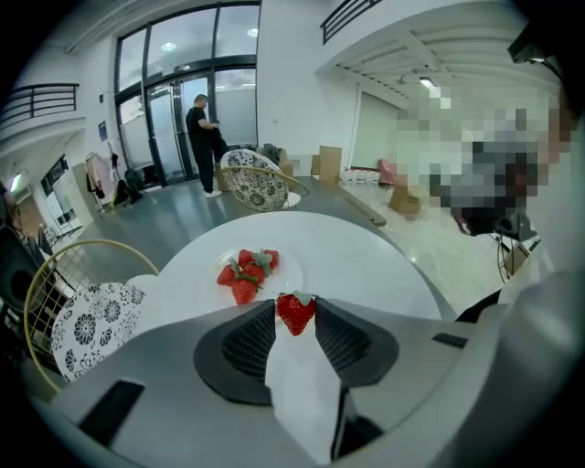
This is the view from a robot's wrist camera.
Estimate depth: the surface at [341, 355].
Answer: It's roughly 6.2cm from the lens.
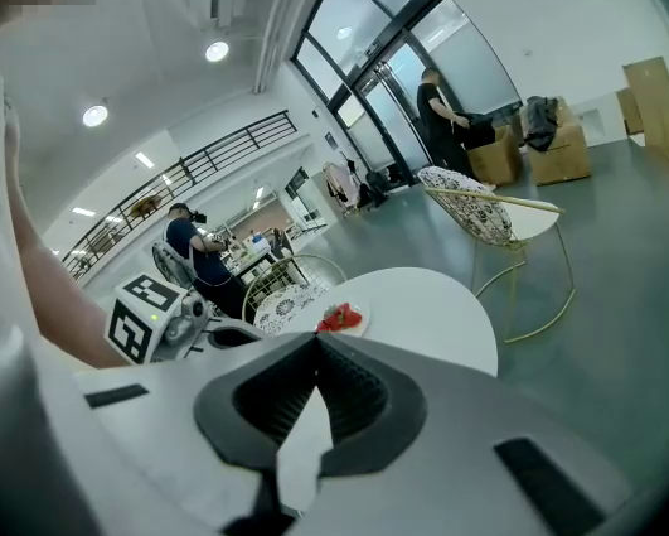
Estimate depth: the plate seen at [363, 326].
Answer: It's roughly 40.2cm from the lens.
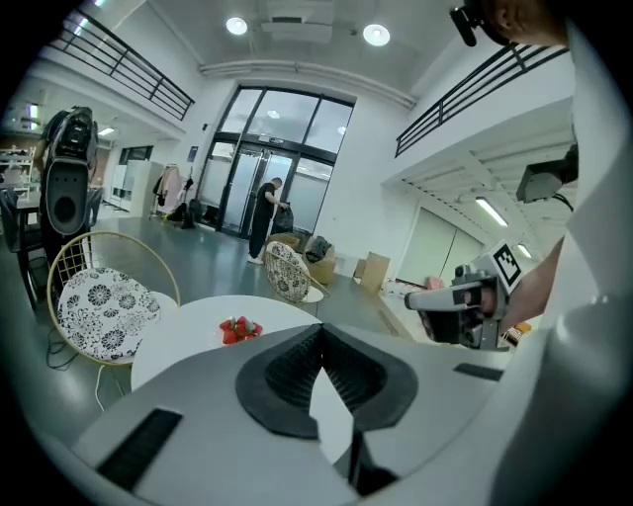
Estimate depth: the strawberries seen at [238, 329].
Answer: It's roughly 31.9cm from the lens.
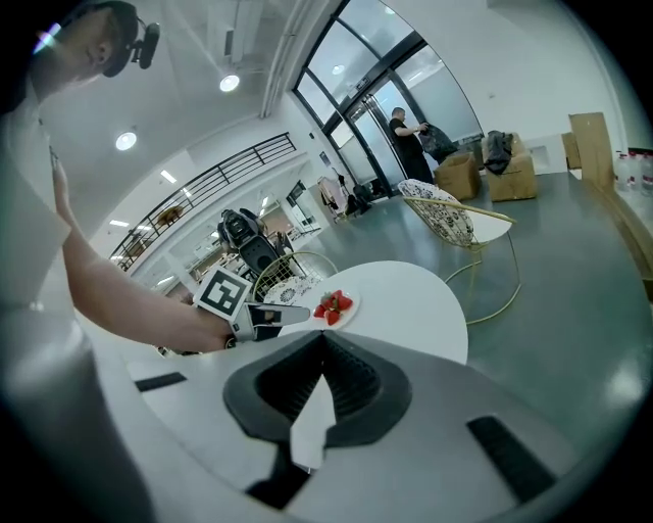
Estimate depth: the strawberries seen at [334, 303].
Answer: It's roughly 41.5cm from the lens.
